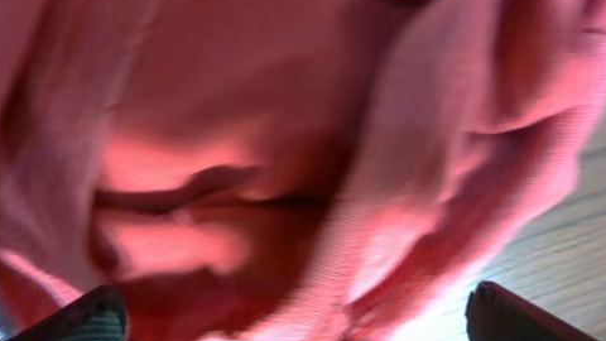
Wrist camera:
- Tell me: the spot at pixel 587,230 or the spot at pixel 75,128, which is nearer the camera?
= spot at pixel 75,128
- Could you check which is nearer to the camera, the spot at pixel 248,75 or the spot at pixel 539,315?
= spot at pixel 539,315
- dist the spot at pixel 587,230 to the spot at pixel 75,128 in centimetres?
= 19.7
